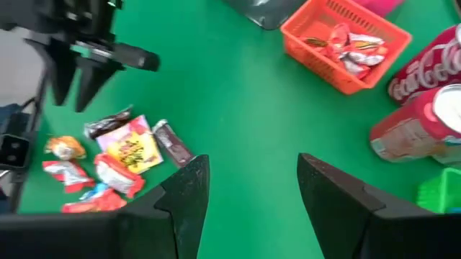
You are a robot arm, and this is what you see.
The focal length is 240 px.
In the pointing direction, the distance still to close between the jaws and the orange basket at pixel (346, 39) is 10.8 in.
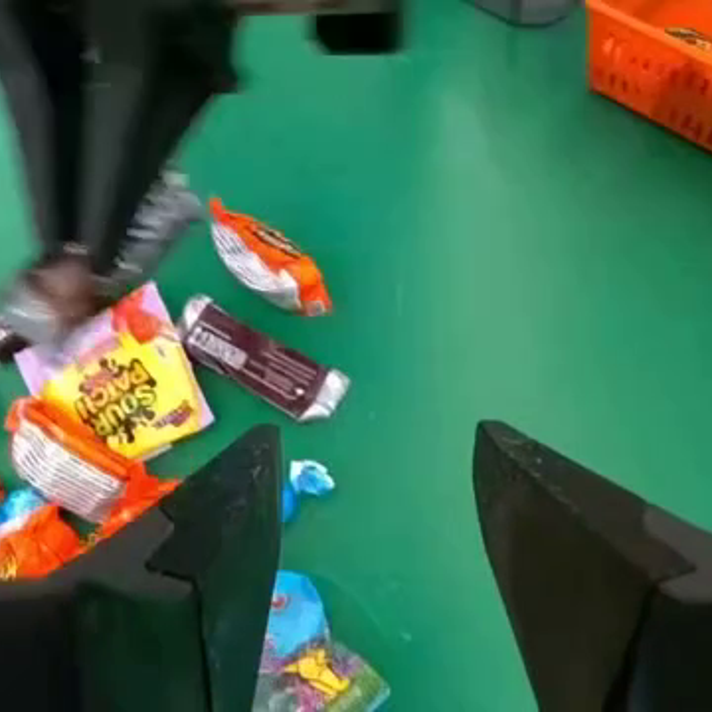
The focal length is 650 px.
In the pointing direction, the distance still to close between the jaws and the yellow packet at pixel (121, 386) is 7.0 in.
